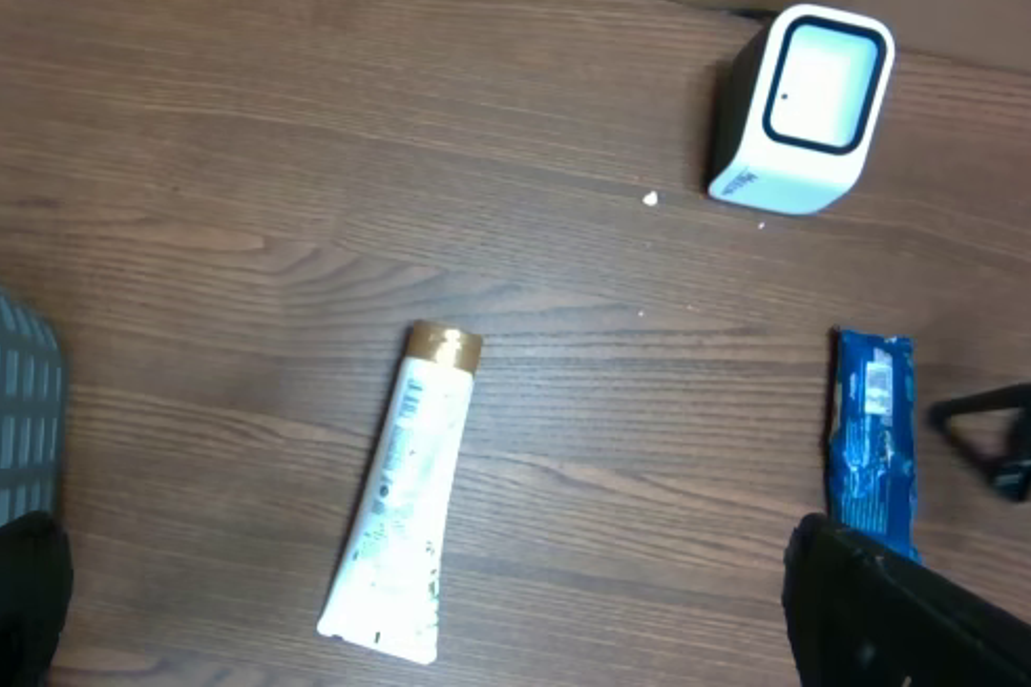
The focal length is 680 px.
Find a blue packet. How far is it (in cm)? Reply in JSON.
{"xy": [872, 477], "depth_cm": 47.3}
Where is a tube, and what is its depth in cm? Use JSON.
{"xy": [379, 614], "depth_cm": 43.3}
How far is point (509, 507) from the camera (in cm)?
47.1
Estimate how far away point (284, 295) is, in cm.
48.3
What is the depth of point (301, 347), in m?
0.477
